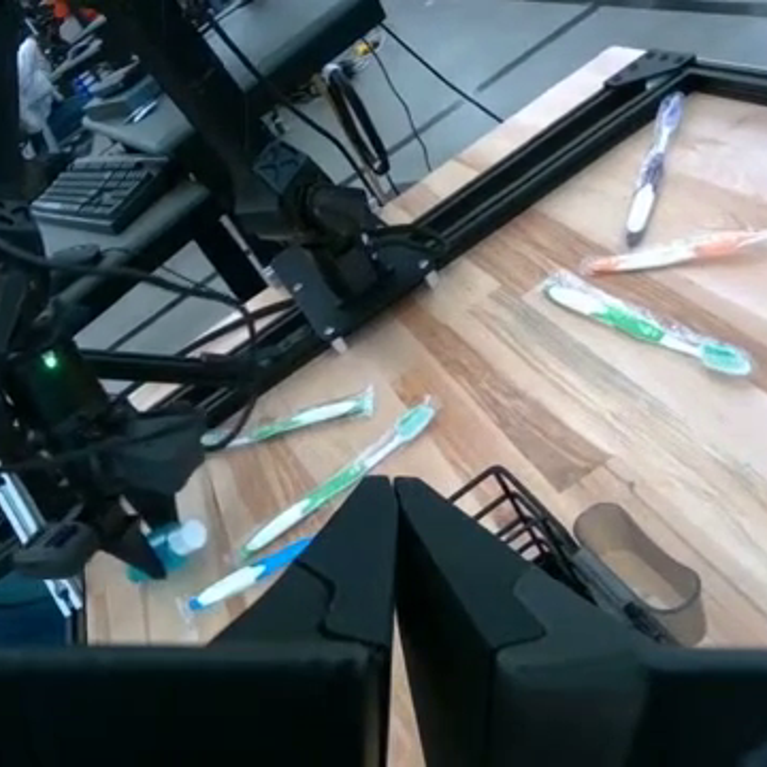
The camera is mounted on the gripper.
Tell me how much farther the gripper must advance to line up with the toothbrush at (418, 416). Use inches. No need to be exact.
16 in
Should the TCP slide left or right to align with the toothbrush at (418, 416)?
right
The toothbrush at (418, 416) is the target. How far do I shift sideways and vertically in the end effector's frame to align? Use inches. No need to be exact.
right: 2 in, down: 6 in
